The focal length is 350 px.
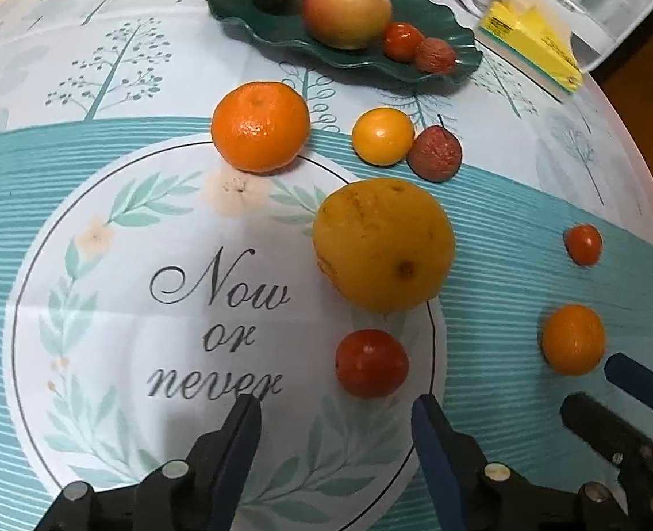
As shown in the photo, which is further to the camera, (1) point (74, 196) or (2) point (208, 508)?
(1) point (74, 196)

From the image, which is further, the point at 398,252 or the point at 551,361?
the point at 551,361

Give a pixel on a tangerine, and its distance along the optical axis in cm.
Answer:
[260,127], 14.0 cm

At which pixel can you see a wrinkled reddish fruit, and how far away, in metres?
(436, 55), 0.210 metres

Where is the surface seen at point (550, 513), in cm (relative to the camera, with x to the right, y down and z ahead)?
(5.2, 5.4, 5.3)

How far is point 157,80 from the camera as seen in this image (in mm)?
181

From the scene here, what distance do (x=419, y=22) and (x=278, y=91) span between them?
24.4 centimetres

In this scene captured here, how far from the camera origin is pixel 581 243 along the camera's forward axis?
0.198 meters

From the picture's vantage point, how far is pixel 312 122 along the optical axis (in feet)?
0.632

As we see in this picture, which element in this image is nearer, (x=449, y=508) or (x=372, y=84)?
(x=449, y=508)

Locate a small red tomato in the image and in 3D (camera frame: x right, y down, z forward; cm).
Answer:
(403, 41), at (5.4, -16.7, 21.8)

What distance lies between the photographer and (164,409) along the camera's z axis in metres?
0.116

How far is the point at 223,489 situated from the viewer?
0.067m

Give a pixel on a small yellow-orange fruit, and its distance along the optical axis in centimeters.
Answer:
(383,134), 16.9 centimeters

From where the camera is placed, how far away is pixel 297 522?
11.0 cm

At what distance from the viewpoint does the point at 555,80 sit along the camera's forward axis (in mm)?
310

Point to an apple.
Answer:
[345,8]

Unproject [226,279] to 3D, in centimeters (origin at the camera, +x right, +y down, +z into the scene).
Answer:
(-4.2, 0.5, 14.3)

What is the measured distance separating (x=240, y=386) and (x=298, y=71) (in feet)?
0.641

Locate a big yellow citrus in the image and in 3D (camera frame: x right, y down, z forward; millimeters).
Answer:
[383, 245], at (19, -7, 116)

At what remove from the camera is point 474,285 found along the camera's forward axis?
0.176 metres

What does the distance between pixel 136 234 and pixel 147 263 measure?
0.016 metres

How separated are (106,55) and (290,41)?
135mm
